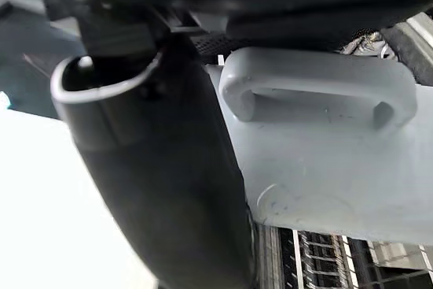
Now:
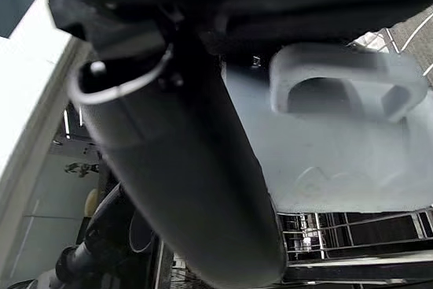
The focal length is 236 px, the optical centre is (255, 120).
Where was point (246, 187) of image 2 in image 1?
on the gripper
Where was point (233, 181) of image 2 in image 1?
on the gripper
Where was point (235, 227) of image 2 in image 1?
on the gripper
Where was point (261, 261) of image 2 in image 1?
on the gripper
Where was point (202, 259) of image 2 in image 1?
on the gripper
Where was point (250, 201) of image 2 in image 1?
on the gripper
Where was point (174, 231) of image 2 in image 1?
on the gripper
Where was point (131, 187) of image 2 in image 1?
on the gripper
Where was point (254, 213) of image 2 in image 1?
on the gripper
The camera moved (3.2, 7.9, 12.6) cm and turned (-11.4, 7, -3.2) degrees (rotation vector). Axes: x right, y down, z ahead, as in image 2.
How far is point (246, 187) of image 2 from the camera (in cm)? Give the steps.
Same point in image 1: it moves with the camera, so can't triangulate
Depth by eye ≈ 6.6 cm
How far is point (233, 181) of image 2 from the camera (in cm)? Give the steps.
Same point in image 1: it moves with the camera, so can't triangulate
Depth by eye ≈ 6.3 cm
